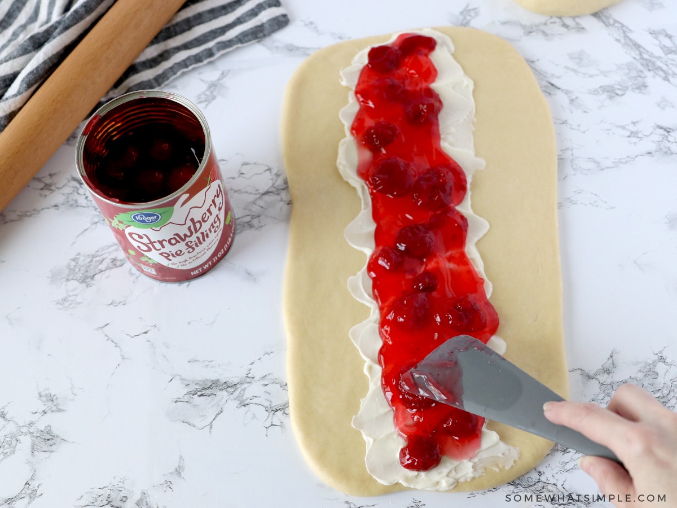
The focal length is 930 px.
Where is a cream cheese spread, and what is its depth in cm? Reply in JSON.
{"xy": [361, 282], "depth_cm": 70.4}
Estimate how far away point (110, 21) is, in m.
0.768
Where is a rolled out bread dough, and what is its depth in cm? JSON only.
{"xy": [335, 261], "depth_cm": 71.6}
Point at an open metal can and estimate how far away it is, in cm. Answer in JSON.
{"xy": [158, 183], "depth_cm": 66.1}
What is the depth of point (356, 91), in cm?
77.9
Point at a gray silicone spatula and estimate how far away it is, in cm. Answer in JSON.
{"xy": [492, 390], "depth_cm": 61.1}
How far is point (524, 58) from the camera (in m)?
0.816
